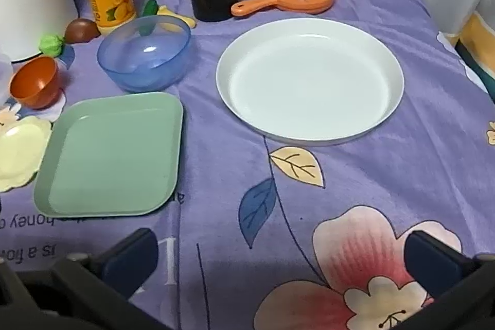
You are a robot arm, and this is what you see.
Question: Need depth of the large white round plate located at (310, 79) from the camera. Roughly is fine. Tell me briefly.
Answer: It's 39 cm away.

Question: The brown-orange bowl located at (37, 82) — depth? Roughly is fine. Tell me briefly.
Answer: Approximately 38 cm.

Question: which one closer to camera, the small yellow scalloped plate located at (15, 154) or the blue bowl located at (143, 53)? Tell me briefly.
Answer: Going with the small yellow scalloped plate.

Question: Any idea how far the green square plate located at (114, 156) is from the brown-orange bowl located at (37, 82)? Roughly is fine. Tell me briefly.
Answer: They're about 16 cm apart.

